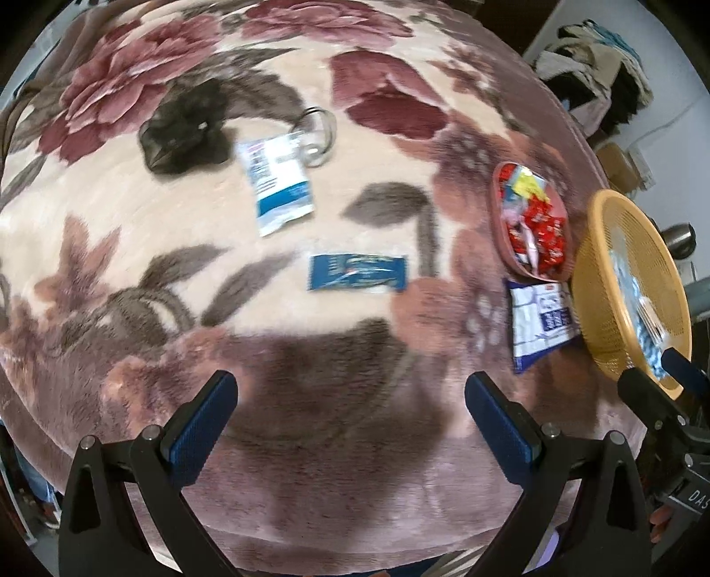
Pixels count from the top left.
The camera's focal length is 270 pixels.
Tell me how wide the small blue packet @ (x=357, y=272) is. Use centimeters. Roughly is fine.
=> 3
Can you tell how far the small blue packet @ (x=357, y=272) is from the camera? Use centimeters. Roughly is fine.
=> 21
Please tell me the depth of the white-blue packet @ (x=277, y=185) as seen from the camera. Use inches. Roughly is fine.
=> 8
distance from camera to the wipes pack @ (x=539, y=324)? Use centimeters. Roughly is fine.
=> 23
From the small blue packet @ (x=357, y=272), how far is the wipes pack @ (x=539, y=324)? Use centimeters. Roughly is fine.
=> 19
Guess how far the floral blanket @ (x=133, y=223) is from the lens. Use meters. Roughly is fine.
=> 0.21
